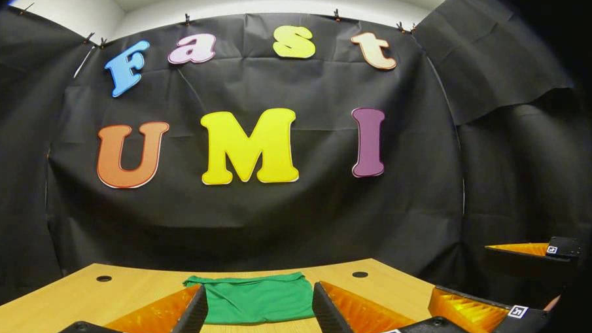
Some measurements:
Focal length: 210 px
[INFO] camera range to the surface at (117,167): 571 millimeters.
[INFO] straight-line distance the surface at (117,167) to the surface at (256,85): 636 millimeters.
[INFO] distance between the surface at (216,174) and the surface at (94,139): 575 millimeters.
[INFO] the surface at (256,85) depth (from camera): 739 millimeters.
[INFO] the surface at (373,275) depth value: 549 millimeters.
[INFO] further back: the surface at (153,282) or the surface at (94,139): The surface at (94,139).
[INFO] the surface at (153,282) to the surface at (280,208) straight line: 493 millimeters.
